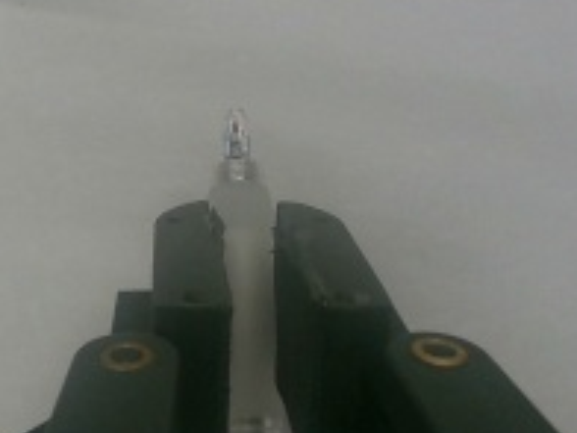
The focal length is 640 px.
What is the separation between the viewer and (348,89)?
0.151m

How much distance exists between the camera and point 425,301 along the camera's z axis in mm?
128

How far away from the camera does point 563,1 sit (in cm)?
16.9

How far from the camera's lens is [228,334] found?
0.260 ft

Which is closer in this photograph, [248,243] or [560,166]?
[248,243]

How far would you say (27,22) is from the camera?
154mm

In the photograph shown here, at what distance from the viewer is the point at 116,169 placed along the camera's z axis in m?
0.136

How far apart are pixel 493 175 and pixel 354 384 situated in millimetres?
78

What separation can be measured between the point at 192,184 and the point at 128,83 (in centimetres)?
3.1

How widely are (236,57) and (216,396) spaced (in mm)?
96

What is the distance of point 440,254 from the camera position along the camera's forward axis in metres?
0.133

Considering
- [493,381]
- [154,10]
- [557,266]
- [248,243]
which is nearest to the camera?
[493,381]

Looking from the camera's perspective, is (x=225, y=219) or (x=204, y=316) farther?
(x=225, y=219)

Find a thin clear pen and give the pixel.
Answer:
(236, 160)

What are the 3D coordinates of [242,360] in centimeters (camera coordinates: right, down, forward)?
(-0.7, 2.2, 9.5)

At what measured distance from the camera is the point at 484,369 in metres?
0.073

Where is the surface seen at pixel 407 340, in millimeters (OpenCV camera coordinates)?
(14, 15, 78)

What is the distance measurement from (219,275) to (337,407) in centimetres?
2.3
